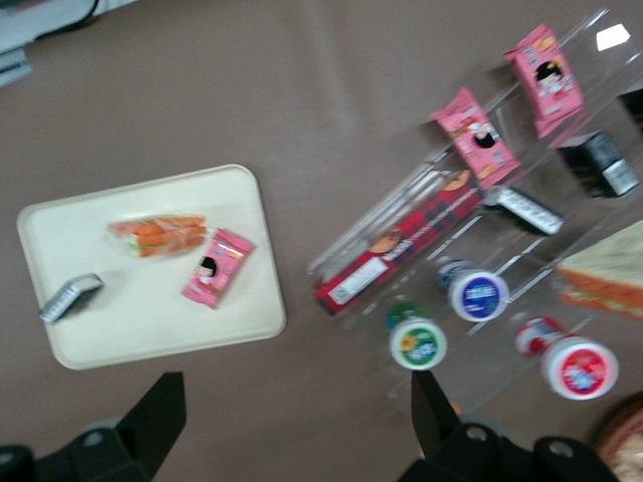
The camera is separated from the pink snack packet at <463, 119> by 18.9 in.
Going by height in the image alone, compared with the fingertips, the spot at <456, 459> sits lower.
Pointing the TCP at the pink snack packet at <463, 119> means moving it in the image up.
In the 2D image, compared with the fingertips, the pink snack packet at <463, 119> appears higher.
